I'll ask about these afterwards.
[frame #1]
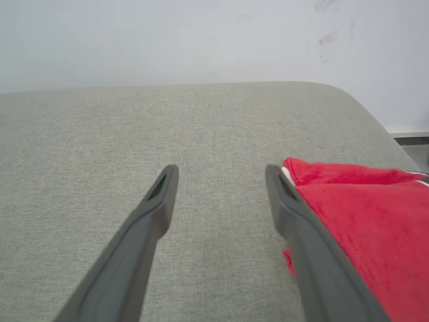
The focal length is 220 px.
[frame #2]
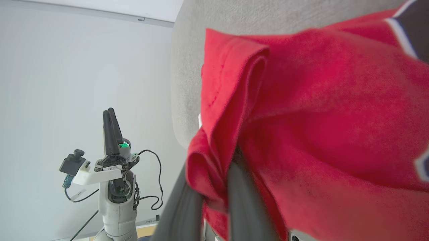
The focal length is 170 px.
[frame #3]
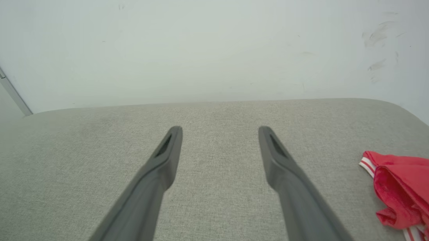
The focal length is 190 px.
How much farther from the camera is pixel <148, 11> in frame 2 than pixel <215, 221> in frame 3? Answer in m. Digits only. 0.598
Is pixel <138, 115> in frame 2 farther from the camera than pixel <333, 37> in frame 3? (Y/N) Y
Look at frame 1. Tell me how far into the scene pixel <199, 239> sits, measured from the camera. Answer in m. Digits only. 0.188
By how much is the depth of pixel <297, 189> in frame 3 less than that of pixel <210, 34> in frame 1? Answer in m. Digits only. 0.421
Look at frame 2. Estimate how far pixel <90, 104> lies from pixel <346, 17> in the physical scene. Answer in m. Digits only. 0.900
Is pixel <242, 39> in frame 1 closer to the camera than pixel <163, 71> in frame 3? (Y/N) Y
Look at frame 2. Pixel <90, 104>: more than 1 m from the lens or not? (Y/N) N
